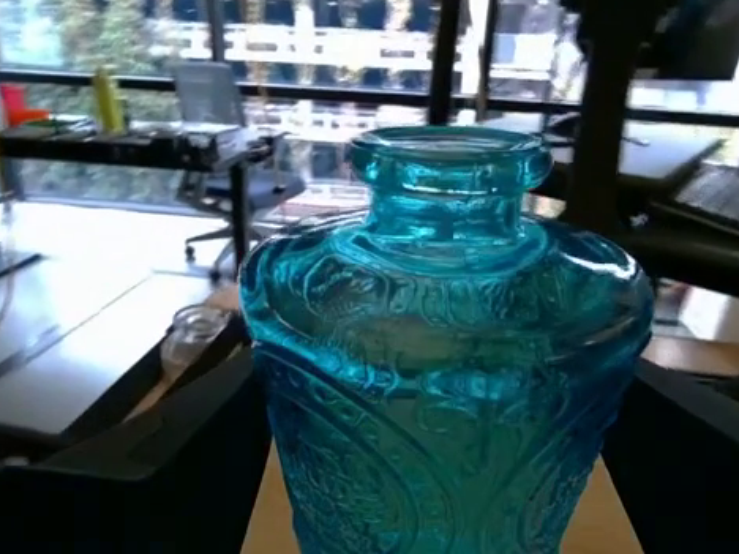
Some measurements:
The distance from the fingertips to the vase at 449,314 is 1.5 in.
